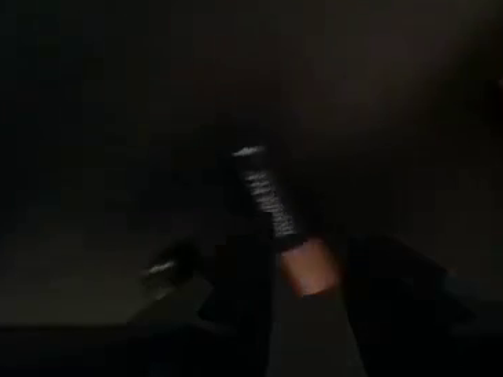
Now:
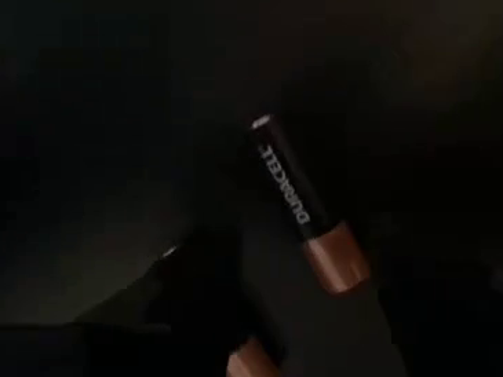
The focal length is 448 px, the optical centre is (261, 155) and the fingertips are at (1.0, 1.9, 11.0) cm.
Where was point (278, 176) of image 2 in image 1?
[265, 195]
